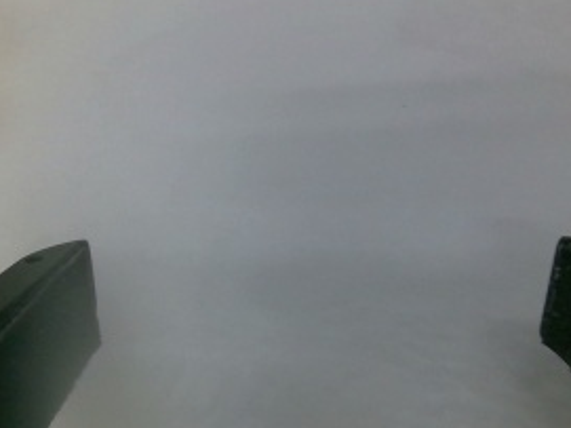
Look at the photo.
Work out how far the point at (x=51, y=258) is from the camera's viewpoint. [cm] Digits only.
8.4
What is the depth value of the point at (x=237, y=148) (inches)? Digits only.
6.2
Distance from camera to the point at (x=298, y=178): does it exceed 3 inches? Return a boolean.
true
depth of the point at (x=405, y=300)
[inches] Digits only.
4.9
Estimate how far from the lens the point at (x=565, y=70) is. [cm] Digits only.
14.9
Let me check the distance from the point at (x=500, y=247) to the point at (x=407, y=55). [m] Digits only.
0.077
